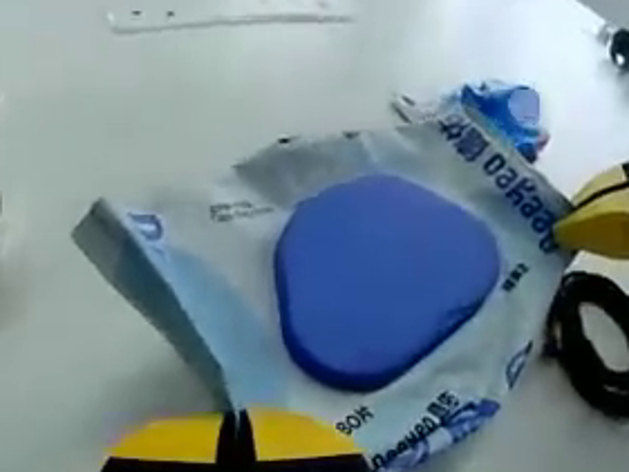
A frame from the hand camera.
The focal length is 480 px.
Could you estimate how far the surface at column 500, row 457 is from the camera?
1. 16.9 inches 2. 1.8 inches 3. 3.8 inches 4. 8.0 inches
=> 4
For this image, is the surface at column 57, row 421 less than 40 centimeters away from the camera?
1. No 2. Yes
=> 2
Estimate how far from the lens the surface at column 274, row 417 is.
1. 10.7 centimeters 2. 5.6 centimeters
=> 1
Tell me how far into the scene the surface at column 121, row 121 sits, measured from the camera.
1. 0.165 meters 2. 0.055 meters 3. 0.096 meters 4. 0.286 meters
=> 4
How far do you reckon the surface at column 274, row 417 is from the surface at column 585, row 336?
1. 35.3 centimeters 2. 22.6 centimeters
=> 2
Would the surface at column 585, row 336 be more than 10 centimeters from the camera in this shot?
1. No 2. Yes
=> 2
